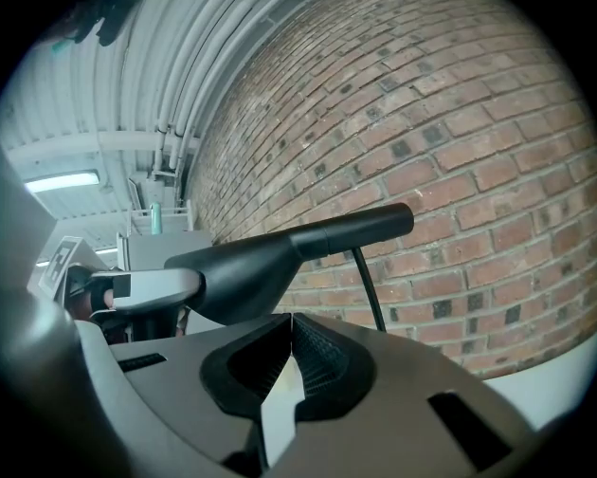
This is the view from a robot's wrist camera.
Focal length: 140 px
Measured from the camera, the spot at pixel (373,187) is 29 centimeters away.
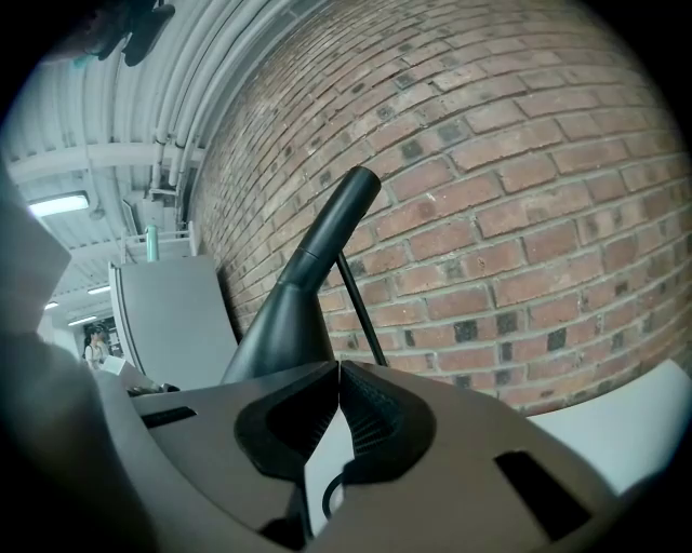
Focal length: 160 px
Measured from the camera, the thin black rod near (362,308) is 18 centimeters away.
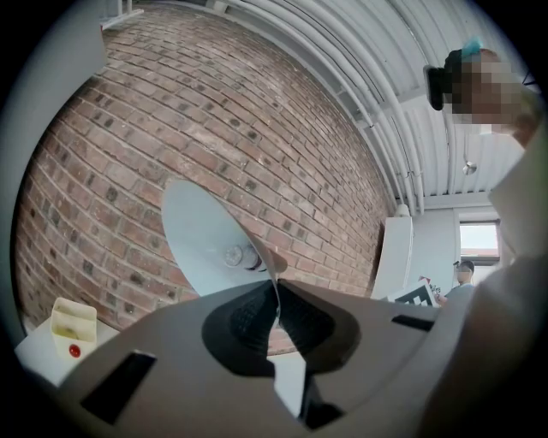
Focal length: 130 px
Measured from the camera, the spot at pixel (372,262) is 101 centimeters away.
